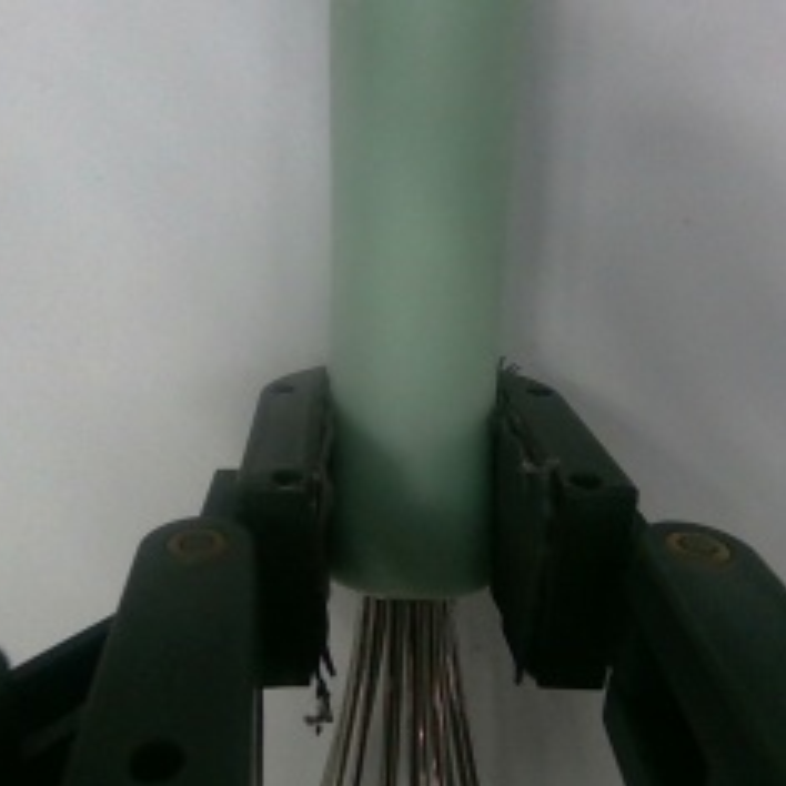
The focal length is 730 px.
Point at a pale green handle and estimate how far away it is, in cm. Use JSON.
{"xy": [424, 51], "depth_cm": 7.6}
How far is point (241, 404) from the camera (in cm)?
11.2
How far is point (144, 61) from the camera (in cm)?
10.9
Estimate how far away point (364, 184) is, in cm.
8.1
